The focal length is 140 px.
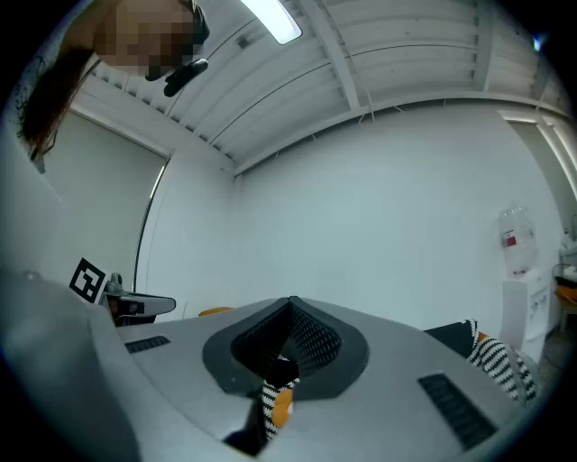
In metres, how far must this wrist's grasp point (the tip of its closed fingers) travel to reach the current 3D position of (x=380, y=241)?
1.05

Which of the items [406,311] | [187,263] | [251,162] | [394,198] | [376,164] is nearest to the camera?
[406,311]

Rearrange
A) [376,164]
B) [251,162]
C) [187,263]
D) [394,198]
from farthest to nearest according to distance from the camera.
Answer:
[251,162], [187,263], [376,164], [394,198]

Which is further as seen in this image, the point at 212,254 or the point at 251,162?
the point at 251,162

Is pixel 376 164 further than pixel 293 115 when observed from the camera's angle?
No

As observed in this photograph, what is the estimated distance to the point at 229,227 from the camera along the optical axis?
70.80 inches

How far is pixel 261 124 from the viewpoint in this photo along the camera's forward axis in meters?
1.42

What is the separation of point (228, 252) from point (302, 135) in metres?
1.73

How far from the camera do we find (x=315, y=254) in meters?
1.14

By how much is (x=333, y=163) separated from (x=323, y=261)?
3.157 ft

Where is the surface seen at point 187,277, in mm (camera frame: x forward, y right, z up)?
(1199, -1073, -489)

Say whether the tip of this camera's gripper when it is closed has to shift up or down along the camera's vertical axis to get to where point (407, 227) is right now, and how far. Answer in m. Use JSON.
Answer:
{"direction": "up", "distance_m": 0.076}

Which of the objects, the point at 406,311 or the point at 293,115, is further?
the point at 293,115

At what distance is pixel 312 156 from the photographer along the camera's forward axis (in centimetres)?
143.7

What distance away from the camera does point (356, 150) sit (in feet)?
3.85

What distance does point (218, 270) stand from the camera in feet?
5.10

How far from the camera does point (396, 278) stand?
78.1 cm

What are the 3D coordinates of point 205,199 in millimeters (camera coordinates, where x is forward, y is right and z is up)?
(1534, -1054, 389)

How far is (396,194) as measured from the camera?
90.6 centimetres

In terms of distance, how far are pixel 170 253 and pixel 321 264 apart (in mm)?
1452

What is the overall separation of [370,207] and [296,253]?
0.76m

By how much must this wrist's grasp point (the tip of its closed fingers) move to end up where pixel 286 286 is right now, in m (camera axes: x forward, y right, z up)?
(1.101, -0.021, -0.460)

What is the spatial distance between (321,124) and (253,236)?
1503mm

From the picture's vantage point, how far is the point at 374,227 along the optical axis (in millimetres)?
949

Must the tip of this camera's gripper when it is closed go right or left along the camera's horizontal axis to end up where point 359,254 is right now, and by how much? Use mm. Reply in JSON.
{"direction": "right", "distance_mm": 538}

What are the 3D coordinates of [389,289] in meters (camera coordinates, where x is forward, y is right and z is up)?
(0.787, 0.695, -0.407)

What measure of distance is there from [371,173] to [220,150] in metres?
1.99
